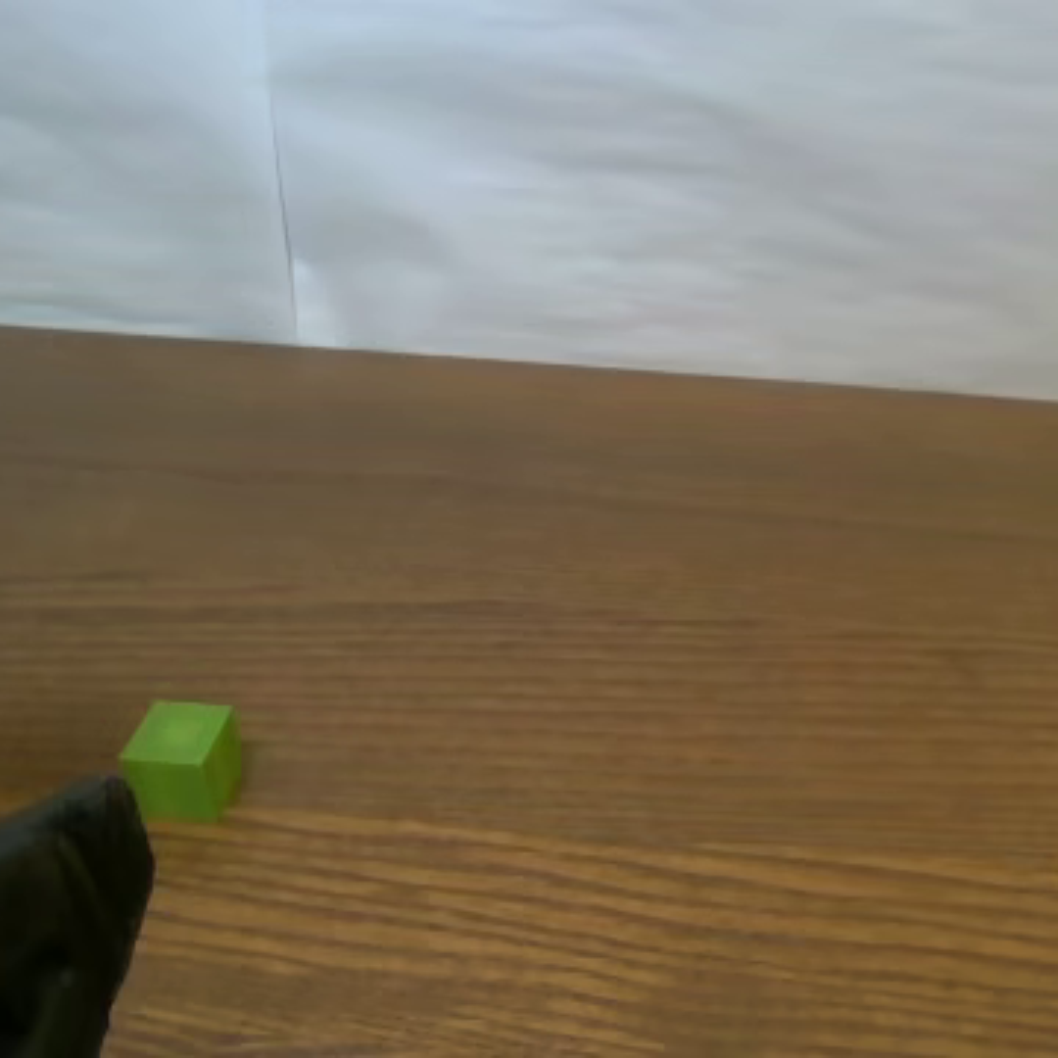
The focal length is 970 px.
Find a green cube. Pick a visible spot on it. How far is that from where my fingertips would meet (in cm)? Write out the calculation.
Where the fingertips would meet: pixel (615, 835), depth ~ 9.9 cm
Green cube: pixel (183, 747), depth ~ 30.5 cm
Forward = object depth - fingertip depth = 30.5 - 9.9 = 20.6 cm
Right of the fingertips ~ -13.7 cm
Down from the fingertips ~ 3.6 cm
Straight-line distance = sqrt(forward**2 + right**2 + down**2) = sqrt(20.6**2 + (-13.7)**2 + 3.6**2) = 25.0 cm
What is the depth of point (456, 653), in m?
0.389
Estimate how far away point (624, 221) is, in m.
0.588
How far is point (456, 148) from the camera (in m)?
0.569
